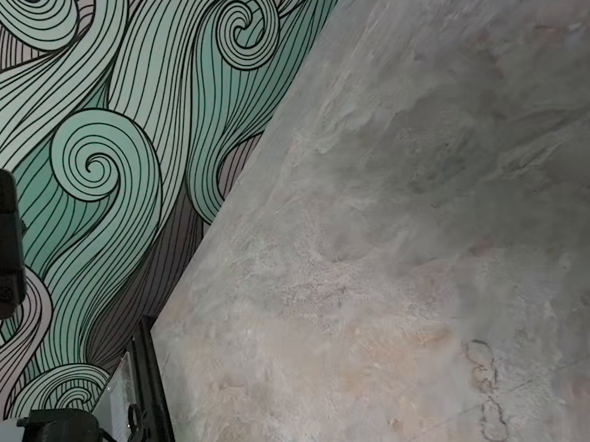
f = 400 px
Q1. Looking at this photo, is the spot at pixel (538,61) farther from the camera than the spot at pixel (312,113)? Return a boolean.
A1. false

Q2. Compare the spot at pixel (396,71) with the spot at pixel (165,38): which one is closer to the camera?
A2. the spot at pixel (396,71)

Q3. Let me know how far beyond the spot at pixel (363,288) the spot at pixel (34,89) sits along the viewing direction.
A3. approximately 21.2 cm

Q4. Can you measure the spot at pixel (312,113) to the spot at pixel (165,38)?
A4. approximately 25.1 cm

